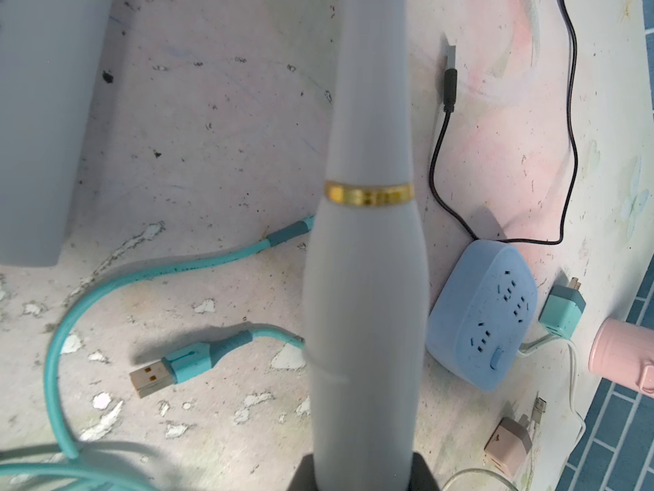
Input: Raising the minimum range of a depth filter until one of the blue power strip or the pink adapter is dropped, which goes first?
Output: the blue power strip
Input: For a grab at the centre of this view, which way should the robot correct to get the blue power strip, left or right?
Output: right
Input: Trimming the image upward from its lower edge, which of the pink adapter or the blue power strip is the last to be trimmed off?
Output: the blue power strip
